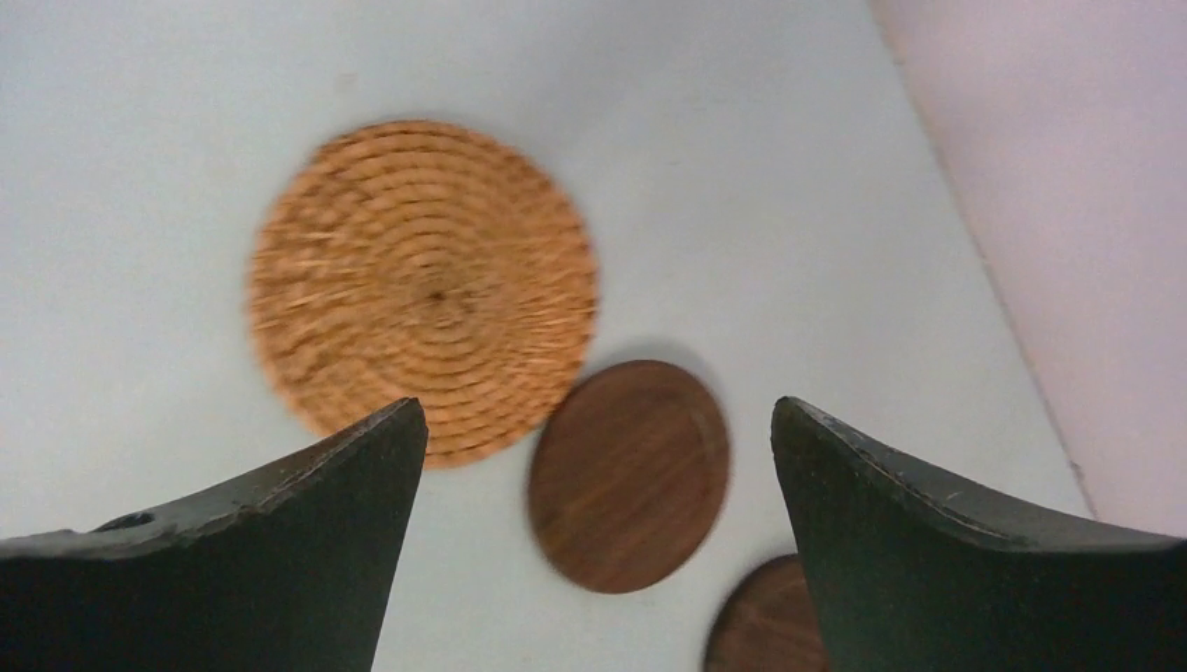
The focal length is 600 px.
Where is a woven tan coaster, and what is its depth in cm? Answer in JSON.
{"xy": [423, 291], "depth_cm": 18.3}
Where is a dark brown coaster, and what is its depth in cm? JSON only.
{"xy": [630, 473], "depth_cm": 22.6}
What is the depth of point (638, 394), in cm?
22.4
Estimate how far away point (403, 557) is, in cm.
19.3
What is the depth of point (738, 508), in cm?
26.4
